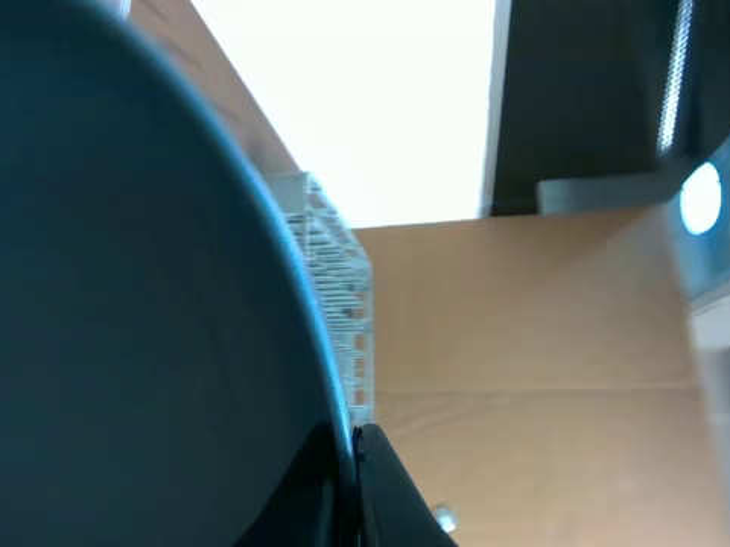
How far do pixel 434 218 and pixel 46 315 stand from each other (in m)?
1.149

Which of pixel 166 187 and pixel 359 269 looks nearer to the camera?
pixel 166 187

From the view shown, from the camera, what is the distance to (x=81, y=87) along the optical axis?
4.26 inches

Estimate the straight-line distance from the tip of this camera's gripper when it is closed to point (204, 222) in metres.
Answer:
0.057

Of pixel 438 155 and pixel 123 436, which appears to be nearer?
pixel 123 436

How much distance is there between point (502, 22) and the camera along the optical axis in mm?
648

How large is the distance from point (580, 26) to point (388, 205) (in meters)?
0.752

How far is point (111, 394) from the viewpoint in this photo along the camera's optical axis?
12.6 centimetres

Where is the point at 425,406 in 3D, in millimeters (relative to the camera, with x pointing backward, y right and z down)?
(-1152, 138, 308)

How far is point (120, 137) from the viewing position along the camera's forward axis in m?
0.110

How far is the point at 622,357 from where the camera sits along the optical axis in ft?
3.588

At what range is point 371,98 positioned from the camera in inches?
30.54

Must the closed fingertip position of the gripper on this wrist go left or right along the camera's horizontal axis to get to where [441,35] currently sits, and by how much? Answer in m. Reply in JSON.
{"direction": "right", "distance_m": 0.106}

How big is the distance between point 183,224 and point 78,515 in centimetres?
9.1

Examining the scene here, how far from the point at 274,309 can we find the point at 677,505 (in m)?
1.192

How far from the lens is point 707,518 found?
0.990 meters

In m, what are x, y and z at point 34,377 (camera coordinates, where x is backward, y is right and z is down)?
(-0.129, -0.090, 0.028)

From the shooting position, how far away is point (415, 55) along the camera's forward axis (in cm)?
68.8

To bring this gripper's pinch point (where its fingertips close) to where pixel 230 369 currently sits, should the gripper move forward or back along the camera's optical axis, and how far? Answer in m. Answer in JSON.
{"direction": "forward", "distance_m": 0.022}

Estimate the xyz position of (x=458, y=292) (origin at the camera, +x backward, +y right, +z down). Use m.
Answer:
(-1.204, 0.224, 0.046)

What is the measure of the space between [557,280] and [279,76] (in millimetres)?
784

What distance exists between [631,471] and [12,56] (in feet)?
3.976

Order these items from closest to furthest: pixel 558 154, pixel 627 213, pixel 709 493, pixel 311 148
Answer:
pixel 311 148, pixel 709 493, pixel 627 213, pixel 558 154

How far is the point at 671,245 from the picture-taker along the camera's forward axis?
1132mm

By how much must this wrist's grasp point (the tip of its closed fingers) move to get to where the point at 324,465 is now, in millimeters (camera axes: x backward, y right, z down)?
(20, -1, -5)

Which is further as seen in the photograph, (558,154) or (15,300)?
(558,154)

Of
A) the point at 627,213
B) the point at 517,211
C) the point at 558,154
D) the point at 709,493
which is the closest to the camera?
the point at 709,493
